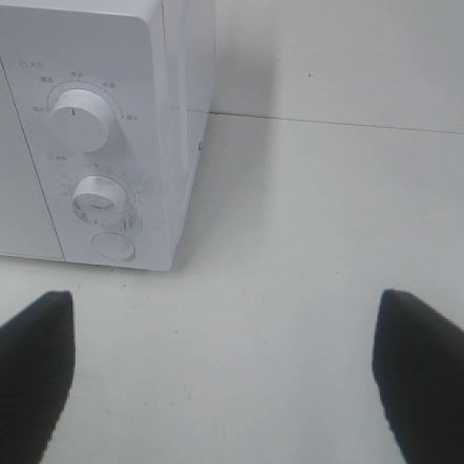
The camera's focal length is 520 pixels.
[request] To line the tool tip up with the white microwave @ x=53, y=81, do you move up or down in the image?
[reply] Up
[request] Give me the side offset to the round button @ x=83, y=120, measured from the fingertips. Report lengths in inches.
[reply] Left: 3.3 inches
[request] After a 7.3 inches push forward along its pointing axis, is the end effector still shy of the dial @ x=99, y=196? (Y/N)
[reply] Y
[request] How far should I advance the hand so its fingertips are level with the white microwave @ x=53, y=81 in inches?
[reply] 8.8 inches
[request] Looking down the gripper's axis, how far ahead of the tips is the round button @ x=83, y=120 in inches?
[reply] 8.4 inches
